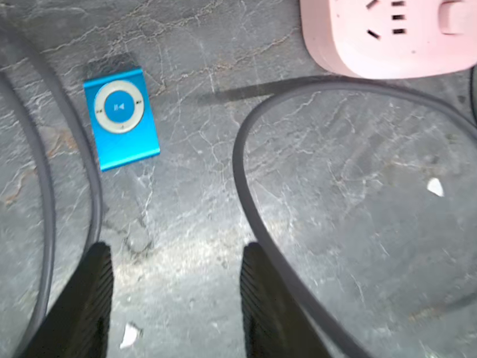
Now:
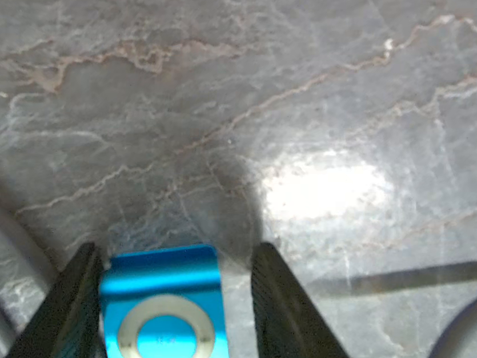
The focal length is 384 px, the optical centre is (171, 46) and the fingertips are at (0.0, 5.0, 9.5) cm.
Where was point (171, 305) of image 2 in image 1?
[121, 85]
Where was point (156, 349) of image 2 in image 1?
[114, 110]
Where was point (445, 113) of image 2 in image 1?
out of view
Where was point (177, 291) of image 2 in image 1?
[124, 78]
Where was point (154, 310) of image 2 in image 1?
[112, 88]
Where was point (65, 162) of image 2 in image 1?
[66, 24]
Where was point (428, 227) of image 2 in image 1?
[247, 57]
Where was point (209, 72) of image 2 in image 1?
out of view
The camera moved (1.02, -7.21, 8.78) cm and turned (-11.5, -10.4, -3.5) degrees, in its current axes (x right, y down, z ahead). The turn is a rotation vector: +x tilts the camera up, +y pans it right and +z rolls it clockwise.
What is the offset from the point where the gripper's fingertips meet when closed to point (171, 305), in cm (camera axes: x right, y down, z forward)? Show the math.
In image 1: (121, 85)
Lens distortion: small
With the camera's turn undone = (121, 85) rotated by (11.5, 10.4, 3.5) degrees = (191, 7)
Parallax in y = 7 - 305 = -298 px
Pixels from centre = 7 - 46 = -39 px
Depth = (focal length * move down - pixels from centre * move ahead) / parallax = (384 * (-7.21) - (-39) * 8.78) / (-298) = (-2768.64 - (-342.42)) / (-298) = -2426.22 / (-298) = 8.1 cm
Right of the camera ~ 0.0 cm
Down from the camera ~ 5.1 cm
From the fingertips = (right, down, depth) - fingertips = (0.0, 5.1, 8.1) - (0.0, 5.0, 9.5) = (0.0, 0.1, -1.4) cm
Between the fingers? yes
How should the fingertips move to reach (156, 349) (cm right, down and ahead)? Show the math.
In image 1: (114, 110)
Lens distortion: small
With the camera's turn undone = (114, 110) rotated by (11.5, 10.4, 3.5) degrees = (183, 31)
Parallax in y = 31 - 349 = -318 px
Pixels from centre = 31 - 46 = -15 px
Depth = (focal length * move down - pixels from centre * move ahead) / parallax = (384 * (-7.21) - (-15) * 8.78) / (-318) = (-2768.64 - (-131.7)) / (-318) = -2636.94 / (-318) = 8.3 cm
Right of the camera ~ -0.3 cm
Down from the camera ~ 6.1 cm
From the fingertips = (right, down, depth) - fingertips = (-0.3, 6.1, 8.3) - (0.0, 5.0, 9.5) = (-0.3, 1.1, -1.2) cm
Between the fingers? yes
